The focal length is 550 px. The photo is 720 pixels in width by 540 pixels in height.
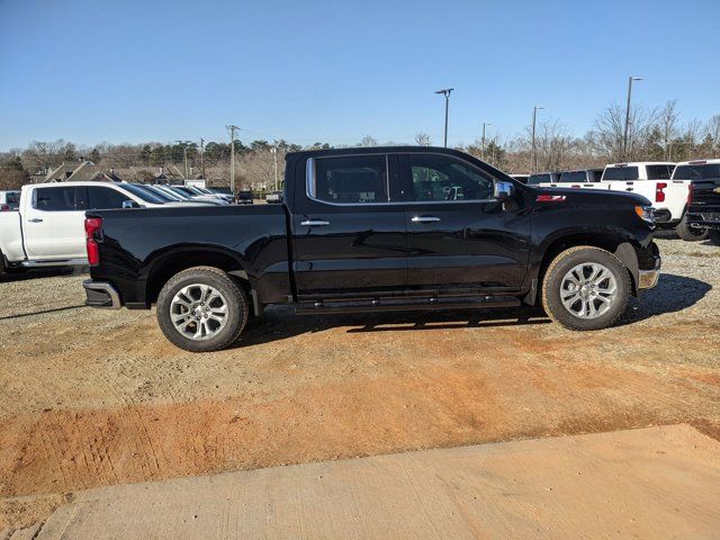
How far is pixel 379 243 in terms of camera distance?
5.23 metres

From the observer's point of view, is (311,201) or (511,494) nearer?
(511,494)

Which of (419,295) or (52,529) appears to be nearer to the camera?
(52,529)

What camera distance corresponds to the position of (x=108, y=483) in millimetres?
3100

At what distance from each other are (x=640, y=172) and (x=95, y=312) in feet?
47.4

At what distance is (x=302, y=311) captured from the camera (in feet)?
17.1

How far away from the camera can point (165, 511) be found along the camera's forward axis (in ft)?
9.21

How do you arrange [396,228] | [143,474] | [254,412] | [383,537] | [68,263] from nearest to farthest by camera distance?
1. [383,537]
2. [143,474]
3. [254,412]
4. [396,228]
5. [68,263]

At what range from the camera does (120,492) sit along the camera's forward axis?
9.84 feet

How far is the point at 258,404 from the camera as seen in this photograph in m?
4.06

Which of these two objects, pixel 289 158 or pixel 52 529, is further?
pixel 289 158

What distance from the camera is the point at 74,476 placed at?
3182 mm

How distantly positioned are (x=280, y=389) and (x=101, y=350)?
7.43 feet

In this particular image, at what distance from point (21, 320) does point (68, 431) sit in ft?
12.6

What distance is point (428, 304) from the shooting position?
5.29 meters

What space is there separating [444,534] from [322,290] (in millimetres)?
3054

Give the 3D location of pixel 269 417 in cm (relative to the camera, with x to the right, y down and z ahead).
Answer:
(-63, 103, 383)

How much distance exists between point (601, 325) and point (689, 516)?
9.90ft

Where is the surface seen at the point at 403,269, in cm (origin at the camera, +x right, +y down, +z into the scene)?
(42, -1, 527)

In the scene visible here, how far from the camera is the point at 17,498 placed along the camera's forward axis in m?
2.97

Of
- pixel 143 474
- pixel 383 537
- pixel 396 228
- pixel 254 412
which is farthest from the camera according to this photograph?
pixel 396 228

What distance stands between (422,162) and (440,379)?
2.23 m

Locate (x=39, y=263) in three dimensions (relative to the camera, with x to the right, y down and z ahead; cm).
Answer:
(-577, -11, 989)
